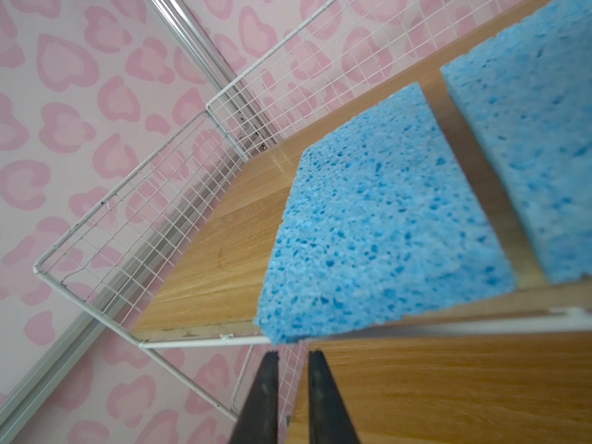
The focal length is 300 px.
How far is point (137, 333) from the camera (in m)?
0.19
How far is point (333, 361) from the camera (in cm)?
28.7
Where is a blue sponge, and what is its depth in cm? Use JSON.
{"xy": [386, 249], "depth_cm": 8.8}
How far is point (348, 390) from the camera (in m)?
0.26
